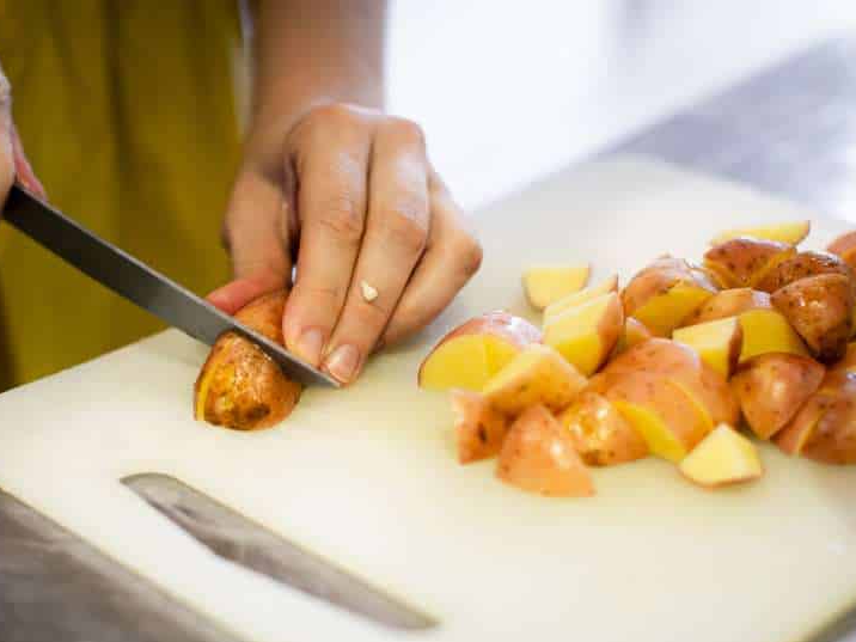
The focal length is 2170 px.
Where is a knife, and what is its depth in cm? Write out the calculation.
Position in the image: (141, 282)
Opposite edges: (7, 203), (335, 387)
Apparent size = sqrt((335 - 7)^2 + (387 - 203)^2) = 376 px
Actual size ≈ 13.1 cm
Distance from the camera = focal length * actual size / apparent size = 2170 * 13.1 / 376 = 75.6 cm
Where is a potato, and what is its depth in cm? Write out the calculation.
Position in the image: (246, 374)
Opposite edges: (231, 428), (271, 293)
Apparent size = sqrt((271 - 231)^2 + (428 - 293)^2) = 141 px
Actual size ≈ 4.8 cm
Distance from the camera = focal length * actual size / apparent size = 2170 * 4.8 / 141 = 73.9 cm
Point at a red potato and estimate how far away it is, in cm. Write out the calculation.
Position in the image: (476, 352)
Opposite edges: (417, 383), (532, 324)
Apparent size = sqrt((532 - 417)^2 + (383 - 324)^2) = 129 px
Actual size ≈ 4.4 cm
Distance from the camera = focal length * actual size / apparent size = 2170 * 4.4 / 129 = 74.0 cm
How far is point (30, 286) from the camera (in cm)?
95.4
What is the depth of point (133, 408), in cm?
75.3
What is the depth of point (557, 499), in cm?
69.6
